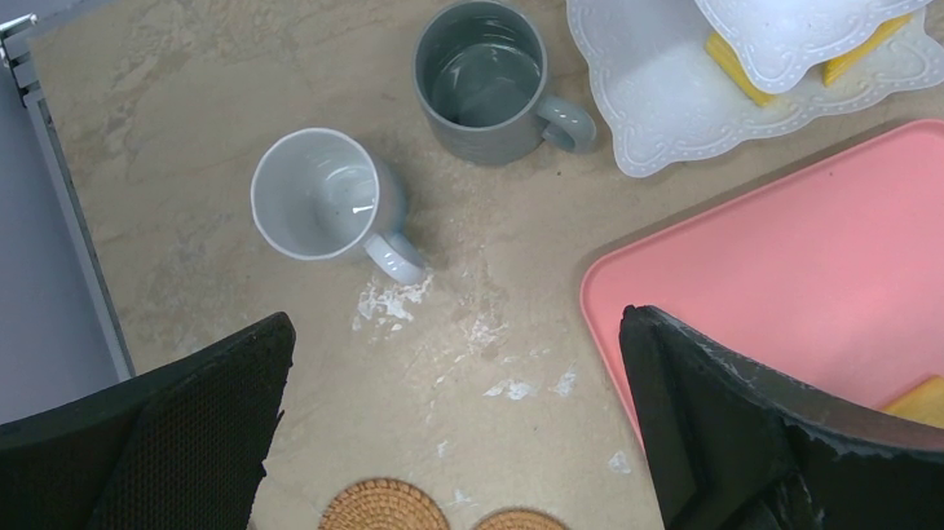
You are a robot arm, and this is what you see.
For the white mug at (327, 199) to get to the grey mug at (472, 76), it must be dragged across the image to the right.
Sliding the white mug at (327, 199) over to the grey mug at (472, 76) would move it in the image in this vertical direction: up.
